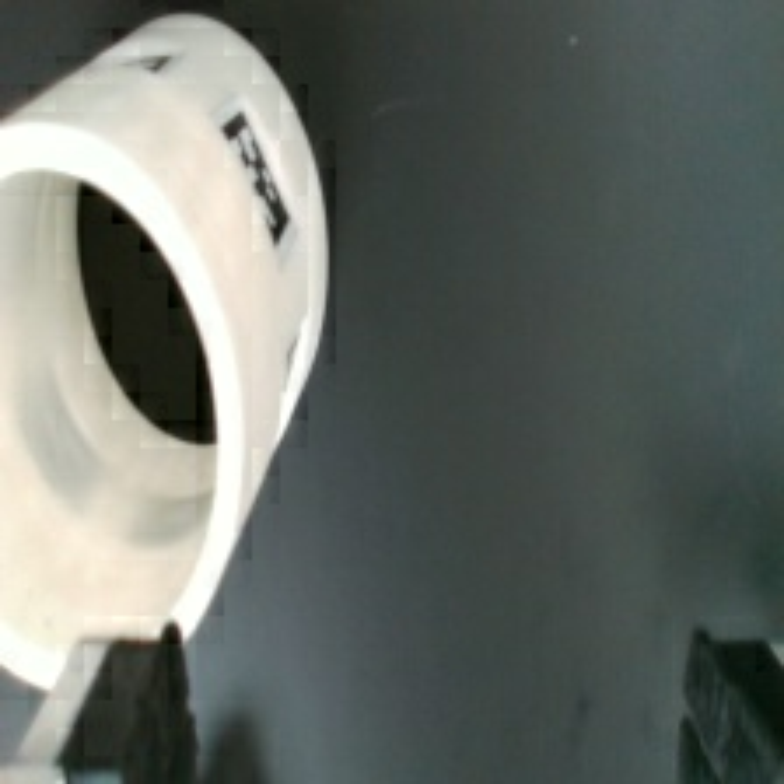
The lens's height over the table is 20.0 cm.
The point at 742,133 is 0.0 cm above the table.
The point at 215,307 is 9.8 cm above the table.
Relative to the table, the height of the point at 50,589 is 8.3 cm.
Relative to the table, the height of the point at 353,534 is 0.0 cm.
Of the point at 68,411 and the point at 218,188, the point at 218,188 is higher.
